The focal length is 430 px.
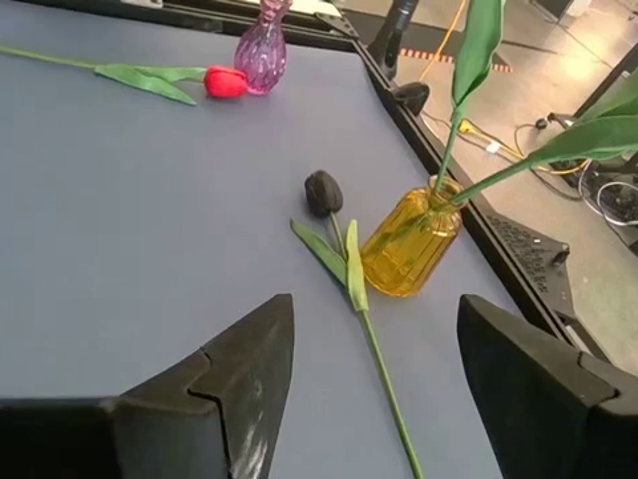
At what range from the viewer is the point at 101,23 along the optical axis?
524 mm

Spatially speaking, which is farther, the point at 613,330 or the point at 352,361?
the point at 613,330

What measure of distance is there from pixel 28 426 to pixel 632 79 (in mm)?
274

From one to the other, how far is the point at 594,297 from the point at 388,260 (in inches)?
79.70

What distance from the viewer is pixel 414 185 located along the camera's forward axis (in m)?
0.517

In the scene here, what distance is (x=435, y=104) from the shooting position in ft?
9.039

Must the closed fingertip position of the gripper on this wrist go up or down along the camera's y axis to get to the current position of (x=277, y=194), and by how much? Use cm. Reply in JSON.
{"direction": "up", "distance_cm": 6.3}

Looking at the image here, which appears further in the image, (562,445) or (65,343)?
(65,343)

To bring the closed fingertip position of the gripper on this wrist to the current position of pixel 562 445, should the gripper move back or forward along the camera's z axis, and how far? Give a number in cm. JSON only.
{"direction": "back", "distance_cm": 4.5}

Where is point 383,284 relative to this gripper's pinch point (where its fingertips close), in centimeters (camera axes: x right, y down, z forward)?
(4.4, 2.2, 28.4)

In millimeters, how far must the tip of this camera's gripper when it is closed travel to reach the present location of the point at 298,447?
214

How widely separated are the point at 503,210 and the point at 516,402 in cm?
232.1

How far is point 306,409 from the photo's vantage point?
302 millimetres

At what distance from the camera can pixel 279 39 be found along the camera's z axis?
499 mm

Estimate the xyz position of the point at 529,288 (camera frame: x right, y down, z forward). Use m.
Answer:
(0.225, 0.052, 0.446)

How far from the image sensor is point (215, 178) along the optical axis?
0.420m

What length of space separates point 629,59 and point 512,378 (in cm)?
350.5

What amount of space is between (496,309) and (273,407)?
0.052 m

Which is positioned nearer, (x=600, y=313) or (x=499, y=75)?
(x=600, y=313)

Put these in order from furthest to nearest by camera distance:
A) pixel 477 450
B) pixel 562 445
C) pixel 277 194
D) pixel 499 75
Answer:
pixel 499 75, pixel 277 194, pixel 477 450, pixel 562 445

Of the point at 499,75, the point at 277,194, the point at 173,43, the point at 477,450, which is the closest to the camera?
the point at 477,450

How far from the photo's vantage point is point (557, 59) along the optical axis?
4.075 meters

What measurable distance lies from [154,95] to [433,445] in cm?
43.5

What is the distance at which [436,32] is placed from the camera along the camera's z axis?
3.502m

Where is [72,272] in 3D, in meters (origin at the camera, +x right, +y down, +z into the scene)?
(-0.176, 0.023, 0.314)

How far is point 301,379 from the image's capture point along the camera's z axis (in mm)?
315

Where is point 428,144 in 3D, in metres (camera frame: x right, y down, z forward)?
(0.146, -0.126, 0.564)
